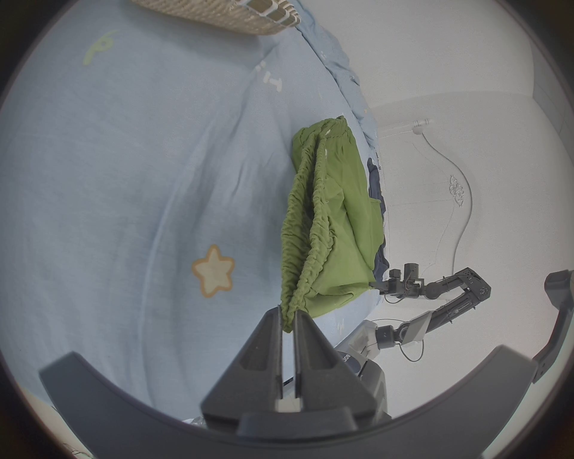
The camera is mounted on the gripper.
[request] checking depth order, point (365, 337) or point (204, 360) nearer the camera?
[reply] point (204, 360)
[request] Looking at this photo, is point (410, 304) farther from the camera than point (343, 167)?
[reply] Yes
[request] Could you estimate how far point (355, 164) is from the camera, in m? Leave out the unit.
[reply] 0.262
